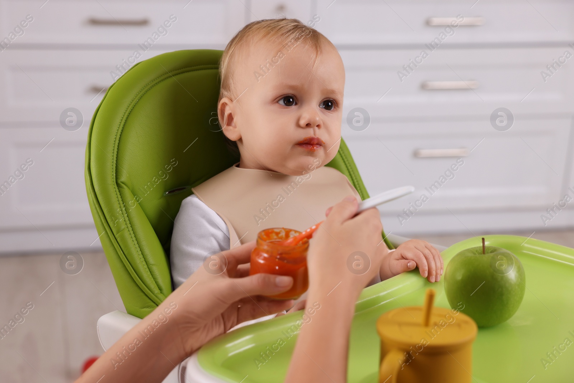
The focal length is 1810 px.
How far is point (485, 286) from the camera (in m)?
2.121
